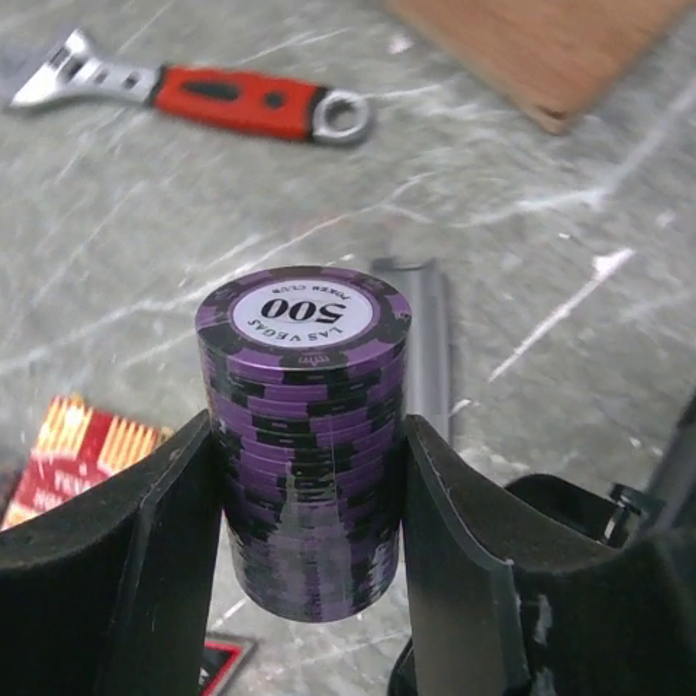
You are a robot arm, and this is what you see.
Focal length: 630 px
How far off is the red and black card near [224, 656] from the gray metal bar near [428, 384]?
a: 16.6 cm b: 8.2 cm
a

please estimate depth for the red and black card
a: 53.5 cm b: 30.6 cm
b

